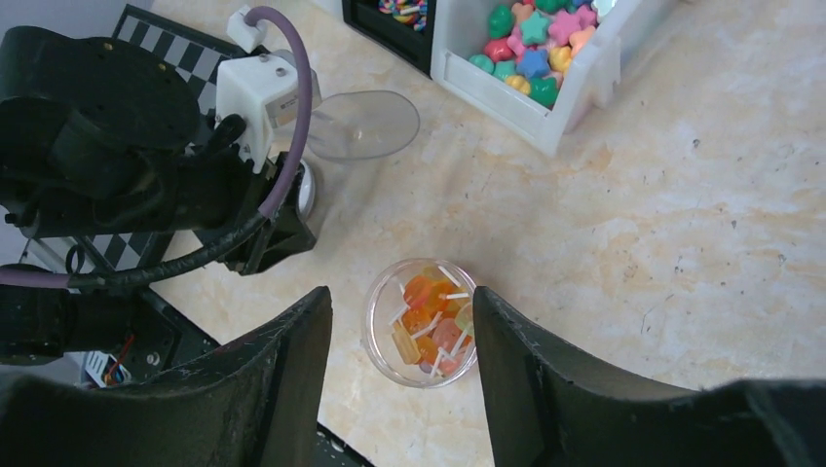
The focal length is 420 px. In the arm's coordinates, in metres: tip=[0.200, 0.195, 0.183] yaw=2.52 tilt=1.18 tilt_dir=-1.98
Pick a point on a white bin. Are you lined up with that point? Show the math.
White bin: pixel (541, 124)
Where the gripper would land, going straight down: (516, 323)
Error right in the image: about 0.034 m
Error up in the image: about 0.125 m
Image right, in the arm's axes = (cos(yaw), sin(yaw)) = (cos(2.52), sin(2.52)) = (-0.813, 0.582)
Image up, in the arm's axes = (-sin(yaw), cos(yaw)) = (-0.582, -0.813)
Move = error right * image right + error up * image up = 0.034 * (-0.813, 0.582) + 0.125 * (-0.582, -0.813) = (-0.100, -0.082) m
Goal = tip + move = (0.200, 0.195) + (-0.100, -0.082) = (0.100, 0.113) m
Distance to move = sqrt((-0.100)^2 + (-0.082)^2) = 0.129 m
Lined up (within 0.02 m)? 0.129 >= 0.02, so no
